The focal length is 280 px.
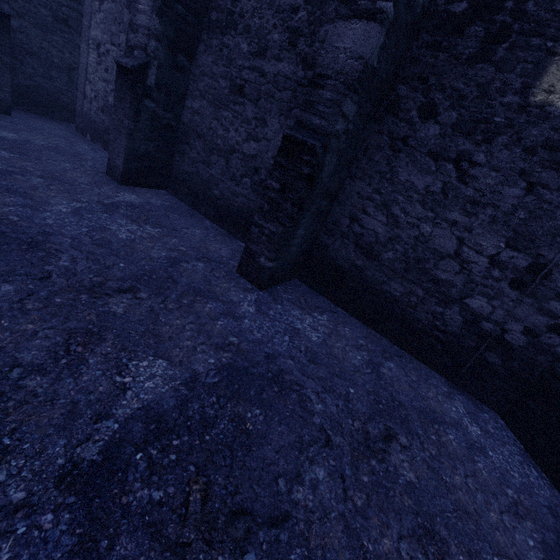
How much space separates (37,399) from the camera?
1966 mm

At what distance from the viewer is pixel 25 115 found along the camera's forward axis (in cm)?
822

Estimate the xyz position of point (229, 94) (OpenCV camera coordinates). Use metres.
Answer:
(-1.01, -3.72, 5.63)

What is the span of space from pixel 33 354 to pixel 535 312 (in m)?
5.54

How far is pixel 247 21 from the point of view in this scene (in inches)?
203

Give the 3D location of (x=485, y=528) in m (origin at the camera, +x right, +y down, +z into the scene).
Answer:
(1.80, 2.17, 2.45)

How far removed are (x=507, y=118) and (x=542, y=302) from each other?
239 centimetres

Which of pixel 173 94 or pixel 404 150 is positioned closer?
pixel 404 150

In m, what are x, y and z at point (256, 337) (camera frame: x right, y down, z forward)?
(-0.29, 0.72, 3.50)

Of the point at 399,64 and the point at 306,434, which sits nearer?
the point at 306,434

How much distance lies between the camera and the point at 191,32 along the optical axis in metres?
5.67

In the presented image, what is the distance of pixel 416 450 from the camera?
2.91 m

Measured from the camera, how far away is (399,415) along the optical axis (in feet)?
10.8

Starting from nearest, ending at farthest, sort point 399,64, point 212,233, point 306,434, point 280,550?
point 280,550 → point 306,434 → point 399,64 → point 212,233

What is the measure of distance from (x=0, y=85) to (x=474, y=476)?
40.0 ft

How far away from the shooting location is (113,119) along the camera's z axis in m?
5.91

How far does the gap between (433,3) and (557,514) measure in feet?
20.4

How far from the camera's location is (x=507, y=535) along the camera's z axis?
2471 mm

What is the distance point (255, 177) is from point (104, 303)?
3778mm

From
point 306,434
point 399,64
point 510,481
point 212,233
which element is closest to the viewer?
point 306,434

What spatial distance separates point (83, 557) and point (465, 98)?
5.63 meters

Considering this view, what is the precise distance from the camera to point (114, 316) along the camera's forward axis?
2895 mm

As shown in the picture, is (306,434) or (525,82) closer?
(306,434)
